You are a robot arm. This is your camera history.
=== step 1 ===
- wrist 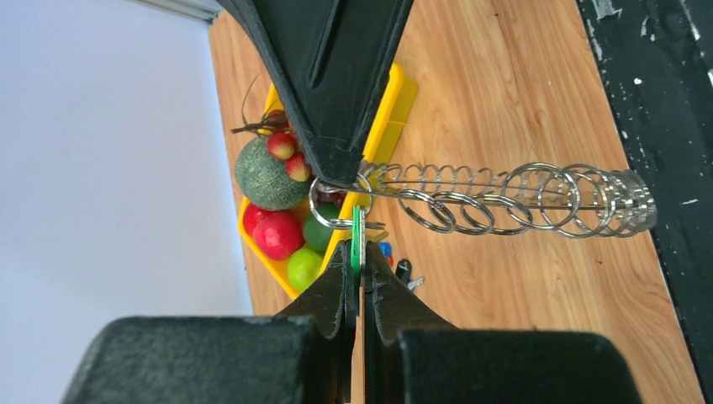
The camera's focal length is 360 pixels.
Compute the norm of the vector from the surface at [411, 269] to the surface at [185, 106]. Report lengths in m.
0.646 m
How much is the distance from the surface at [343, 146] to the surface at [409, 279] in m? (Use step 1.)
0.378 m
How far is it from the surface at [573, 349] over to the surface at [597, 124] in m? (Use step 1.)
0.358 m
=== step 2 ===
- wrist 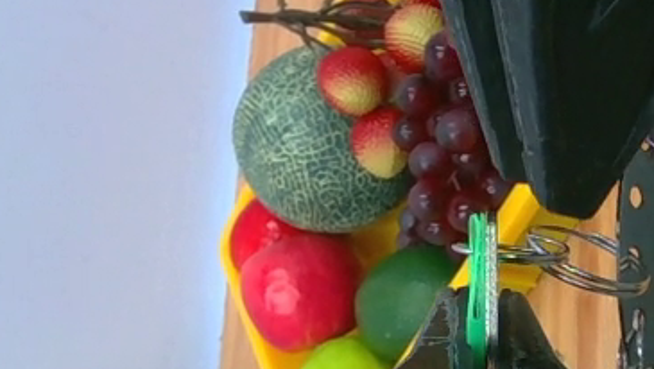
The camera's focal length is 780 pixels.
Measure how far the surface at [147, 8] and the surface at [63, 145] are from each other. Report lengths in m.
0.155 m
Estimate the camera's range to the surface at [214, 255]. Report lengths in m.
0.788 m
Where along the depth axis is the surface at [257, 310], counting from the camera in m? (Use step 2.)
0.502 m
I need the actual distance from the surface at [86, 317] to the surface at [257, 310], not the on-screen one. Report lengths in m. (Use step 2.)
0.276 m
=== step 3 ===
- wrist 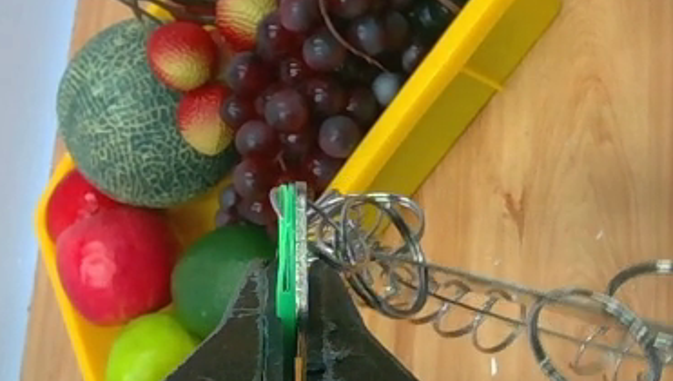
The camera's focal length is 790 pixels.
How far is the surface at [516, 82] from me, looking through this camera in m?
0.392 m
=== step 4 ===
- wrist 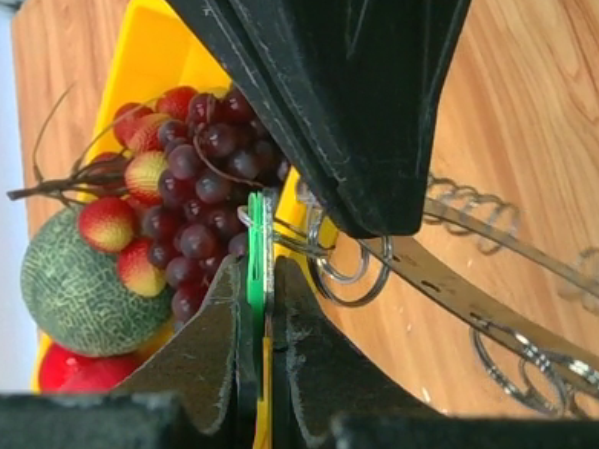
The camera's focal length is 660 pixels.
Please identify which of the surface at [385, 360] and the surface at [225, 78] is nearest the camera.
The surface at [385, 360]
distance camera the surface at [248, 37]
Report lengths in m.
0.119 m
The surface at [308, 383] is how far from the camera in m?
0.083 m
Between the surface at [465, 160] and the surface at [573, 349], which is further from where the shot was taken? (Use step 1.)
The surface at [465, 160]
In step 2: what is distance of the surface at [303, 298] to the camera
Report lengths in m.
0.484 m
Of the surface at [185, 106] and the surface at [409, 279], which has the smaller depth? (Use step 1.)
The surface at [409, 279]
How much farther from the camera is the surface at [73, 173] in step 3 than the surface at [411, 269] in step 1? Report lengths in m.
0.081 m
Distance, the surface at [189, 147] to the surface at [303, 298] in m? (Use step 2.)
0.342 m
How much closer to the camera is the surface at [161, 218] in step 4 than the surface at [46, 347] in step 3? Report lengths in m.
0.281 m
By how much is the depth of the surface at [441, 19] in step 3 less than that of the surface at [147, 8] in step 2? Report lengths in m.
0.407 m
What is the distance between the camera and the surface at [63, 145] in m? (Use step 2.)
0.733 m
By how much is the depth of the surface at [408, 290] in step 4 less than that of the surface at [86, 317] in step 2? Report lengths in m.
0.337 m
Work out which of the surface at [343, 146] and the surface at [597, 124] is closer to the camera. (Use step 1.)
The surface at [343, 146]
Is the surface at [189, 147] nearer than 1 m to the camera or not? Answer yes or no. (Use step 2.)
Yes
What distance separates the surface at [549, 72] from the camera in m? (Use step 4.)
0.332 m
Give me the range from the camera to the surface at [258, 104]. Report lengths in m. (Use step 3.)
0.383 m
